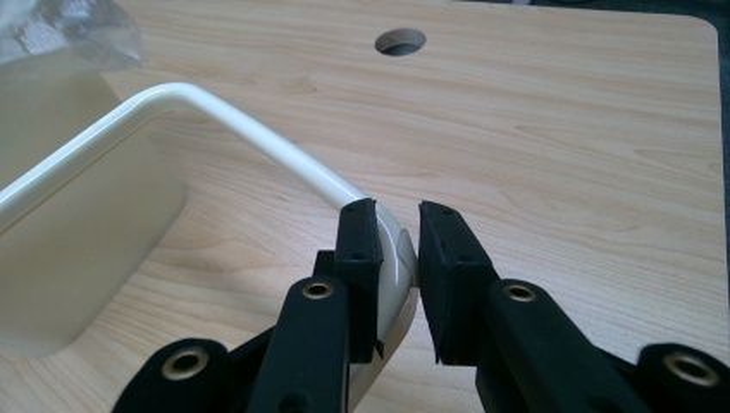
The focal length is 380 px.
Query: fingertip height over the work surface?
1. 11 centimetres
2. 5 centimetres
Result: 1.
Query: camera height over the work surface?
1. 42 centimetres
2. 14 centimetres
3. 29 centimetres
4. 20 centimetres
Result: 4.
